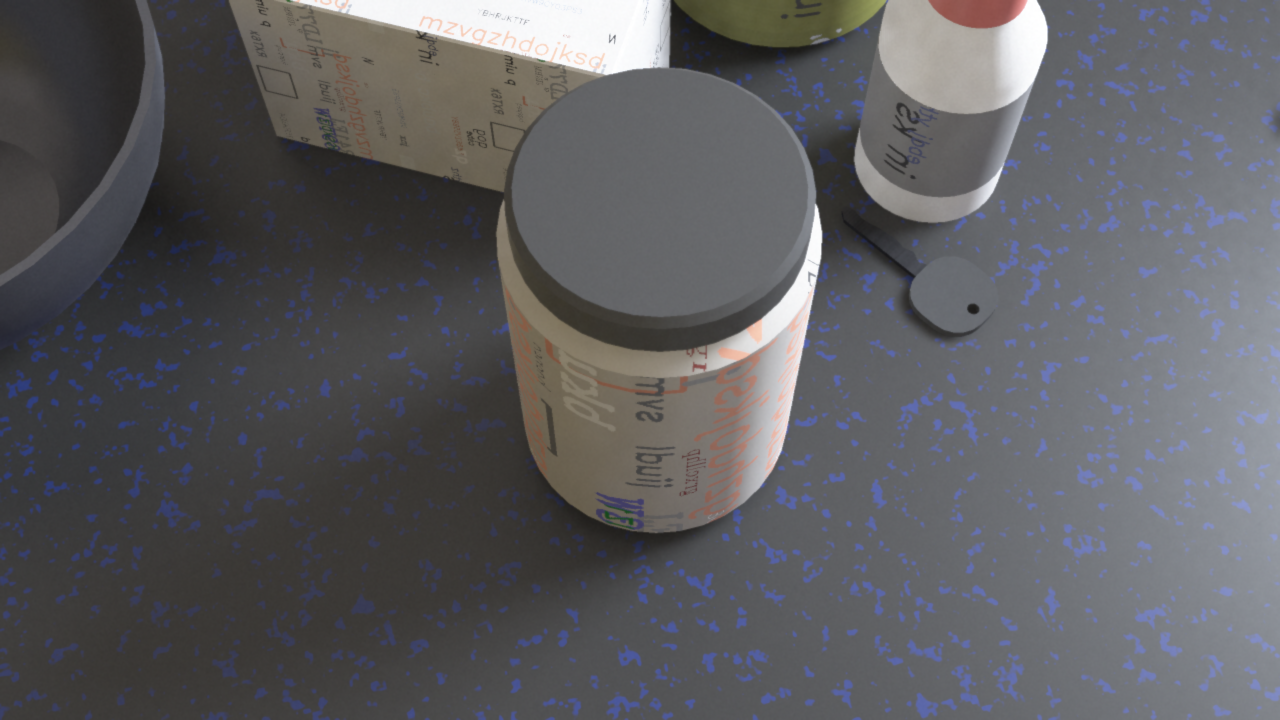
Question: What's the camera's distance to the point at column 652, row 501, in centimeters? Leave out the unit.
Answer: 42.8

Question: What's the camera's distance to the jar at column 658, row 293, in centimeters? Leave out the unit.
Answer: 34.8

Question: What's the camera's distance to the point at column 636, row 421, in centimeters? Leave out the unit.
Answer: 38.3

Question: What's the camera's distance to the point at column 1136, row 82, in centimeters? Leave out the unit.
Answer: 53.2

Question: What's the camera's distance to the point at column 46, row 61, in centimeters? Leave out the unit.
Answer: 51.2

